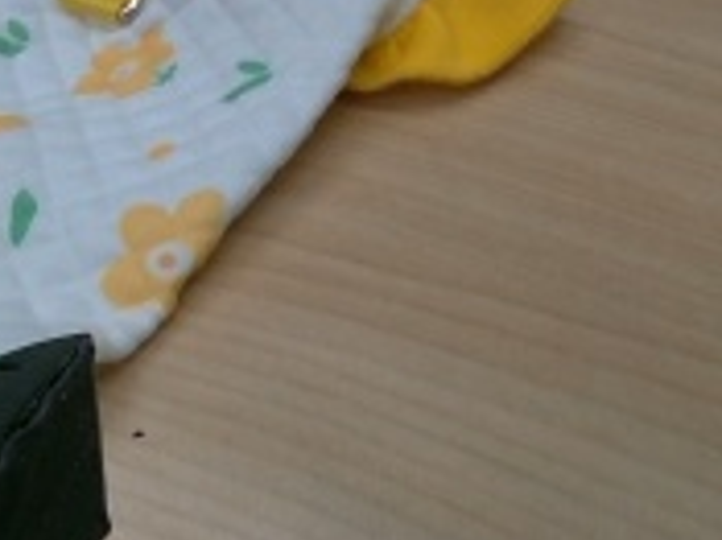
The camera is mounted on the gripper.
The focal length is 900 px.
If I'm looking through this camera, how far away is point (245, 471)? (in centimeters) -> 15.8 cm
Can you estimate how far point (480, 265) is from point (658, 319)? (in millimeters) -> 36 mm
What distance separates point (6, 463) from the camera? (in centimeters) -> 7.2 cm
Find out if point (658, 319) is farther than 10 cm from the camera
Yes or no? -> yes
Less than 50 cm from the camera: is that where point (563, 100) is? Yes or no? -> yes
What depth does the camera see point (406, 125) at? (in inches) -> 8.6 in
